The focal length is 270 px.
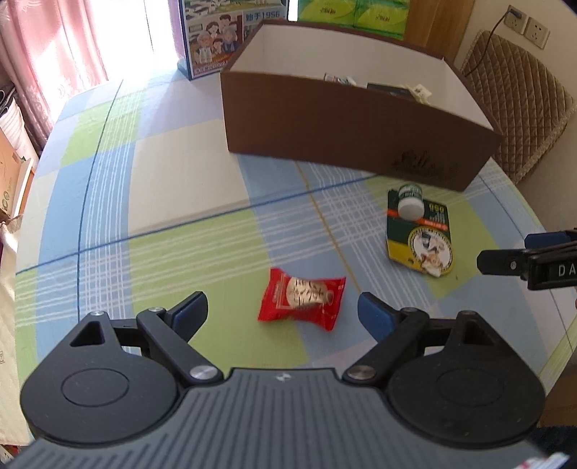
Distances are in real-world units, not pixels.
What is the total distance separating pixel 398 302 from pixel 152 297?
0.805 ft

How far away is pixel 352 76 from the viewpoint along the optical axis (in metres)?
0.444

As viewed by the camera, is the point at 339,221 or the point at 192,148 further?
the point at 192,148

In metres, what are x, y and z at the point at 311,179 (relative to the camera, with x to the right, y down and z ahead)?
(0.035, -0.062, 0.326)

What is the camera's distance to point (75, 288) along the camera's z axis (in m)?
0.230

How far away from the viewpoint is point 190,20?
341mm

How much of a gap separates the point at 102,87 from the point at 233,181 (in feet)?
1.534

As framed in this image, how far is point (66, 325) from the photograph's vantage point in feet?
0.678

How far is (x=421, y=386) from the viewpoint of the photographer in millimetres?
50

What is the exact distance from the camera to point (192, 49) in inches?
15.46

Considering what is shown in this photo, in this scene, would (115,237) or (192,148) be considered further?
(192,148)

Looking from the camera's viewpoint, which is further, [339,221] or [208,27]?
[208,27]

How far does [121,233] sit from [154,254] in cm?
5.4

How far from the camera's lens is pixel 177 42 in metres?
0.395

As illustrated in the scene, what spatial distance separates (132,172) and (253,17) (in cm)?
37.2

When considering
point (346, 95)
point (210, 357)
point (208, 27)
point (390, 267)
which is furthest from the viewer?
point (208, 27)

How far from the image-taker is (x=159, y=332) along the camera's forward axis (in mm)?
77

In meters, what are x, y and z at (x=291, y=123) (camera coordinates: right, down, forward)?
(0.009, -0.120, 0.286)

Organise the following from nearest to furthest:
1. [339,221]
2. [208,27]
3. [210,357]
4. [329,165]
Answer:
[210,357]
[339,221]
[329,165]
[208,27]

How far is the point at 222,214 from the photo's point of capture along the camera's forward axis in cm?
29.3

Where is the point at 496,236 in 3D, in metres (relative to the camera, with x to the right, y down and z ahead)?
(0.303, 0.010, 0.293)

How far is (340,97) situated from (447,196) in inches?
8.26
